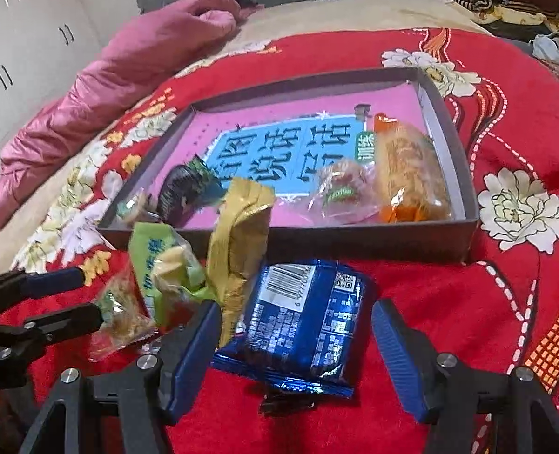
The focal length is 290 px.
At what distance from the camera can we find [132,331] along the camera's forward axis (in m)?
0.167

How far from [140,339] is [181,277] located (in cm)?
6.5

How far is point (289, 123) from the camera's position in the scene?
28.8 cm

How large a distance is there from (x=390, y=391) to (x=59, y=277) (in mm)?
241

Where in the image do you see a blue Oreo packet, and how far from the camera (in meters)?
(302, 323), 0.127 meters

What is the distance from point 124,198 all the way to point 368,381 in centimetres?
26.9

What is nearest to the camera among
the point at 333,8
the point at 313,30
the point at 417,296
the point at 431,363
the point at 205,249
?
the point at 431,363

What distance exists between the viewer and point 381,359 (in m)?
0.126

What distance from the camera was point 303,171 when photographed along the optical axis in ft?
0.759

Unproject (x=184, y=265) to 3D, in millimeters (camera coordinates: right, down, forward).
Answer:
(-53, 21, 152)

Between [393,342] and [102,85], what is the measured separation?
0.863 meters

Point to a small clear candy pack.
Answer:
[344,195]

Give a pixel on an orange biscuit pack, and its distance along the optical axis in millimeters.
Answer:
(409, 174), 153 millimeters

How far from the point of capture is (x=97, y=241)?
247mm

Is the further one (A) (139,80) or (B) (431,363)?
(A) (139,80)

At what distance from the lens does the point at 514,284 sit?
0.370 ft

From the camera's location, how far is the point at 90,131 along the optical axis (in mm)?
623

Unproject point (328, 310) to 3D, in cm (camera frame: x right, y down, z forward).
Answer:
(2.3, 4.0, 13.0)

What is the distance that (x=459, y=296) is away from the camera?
0.123 metres

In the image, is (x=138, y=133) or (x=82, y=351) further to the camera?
(x=138, y=133)
